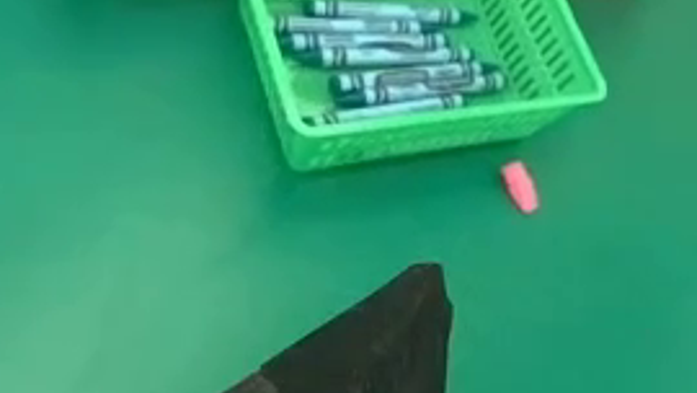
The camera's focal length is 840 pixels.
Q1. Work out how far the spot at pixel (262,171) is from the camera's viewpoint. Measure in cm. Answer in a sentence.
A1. The depth is 38.3 centimeters.

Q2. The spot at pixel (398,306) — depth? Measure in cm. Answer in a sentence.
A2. The spot at pixel (398,306) sits about 9.4 centimeters away.

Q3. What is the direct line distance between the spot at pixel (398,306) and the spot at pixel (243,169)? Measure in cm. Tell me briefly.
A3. Straight line: 29.3 centimeters.

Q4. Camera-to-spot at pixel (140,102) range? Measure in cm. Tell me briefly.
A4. 38.3 centimeters from the camera.

